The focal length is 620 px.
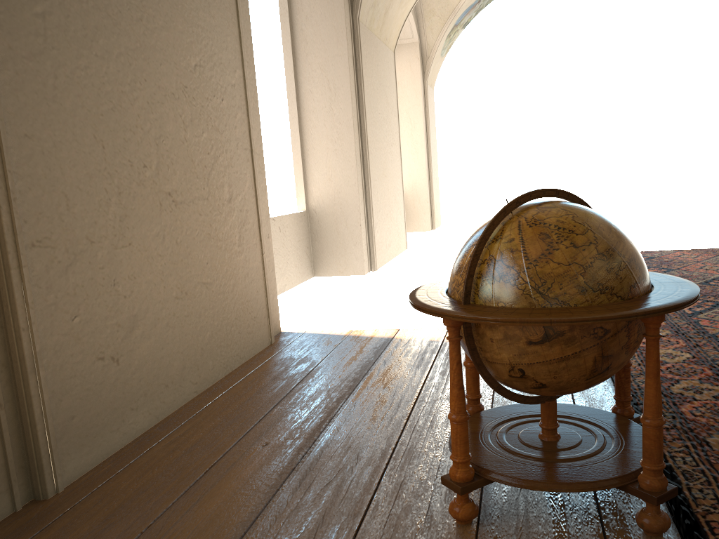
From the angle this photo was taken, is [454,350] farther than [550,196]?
No

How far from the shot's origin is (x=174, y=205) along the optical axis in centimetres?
462

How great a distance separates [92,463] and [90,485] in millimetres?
240

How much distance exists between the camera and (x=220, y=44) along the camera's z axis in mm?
5416

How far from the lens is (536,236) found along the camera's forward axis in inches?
102

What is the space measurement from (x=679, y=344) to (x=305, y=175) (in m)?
6.75

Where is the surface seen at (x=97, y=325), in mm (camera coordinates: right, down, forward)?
(-1574, 260, 3736)

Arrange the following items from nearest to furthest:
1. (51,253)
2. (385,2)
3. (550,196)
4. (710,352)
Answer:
(550,196), (51,253), (710,352), (385,2)

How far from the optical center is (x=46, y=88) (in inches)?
134

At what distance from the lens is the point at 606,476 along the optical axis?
2.61 meters

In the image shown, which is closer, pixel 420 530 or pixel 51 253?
pixel 420 530

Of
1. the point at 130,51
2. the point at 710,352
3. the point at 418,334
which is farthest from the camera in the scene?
the point at 418,334

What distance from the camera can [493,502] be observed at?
2.93 meters

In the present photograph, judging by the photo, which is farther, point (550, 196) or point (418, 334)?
point (418, 334)

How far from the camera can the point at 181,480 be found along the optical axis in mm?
3411

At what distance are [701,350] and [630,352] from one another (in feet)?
8.96

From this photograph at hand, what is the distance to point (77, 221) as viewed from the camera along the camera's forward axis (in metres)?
3.60

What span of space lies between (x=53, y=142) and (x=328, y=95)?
7.11m

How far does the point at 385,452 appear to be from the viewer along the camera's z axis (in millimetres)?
3565

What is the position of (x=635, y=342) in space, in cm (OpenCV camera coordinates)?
(117, 26, 263)

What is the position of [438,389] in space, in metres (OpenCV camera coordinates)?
(0.58, 0.79, 4.57)

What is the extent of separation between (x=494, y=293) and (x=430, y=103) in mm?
16565

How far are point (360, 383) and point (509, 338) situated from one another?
2378 mm
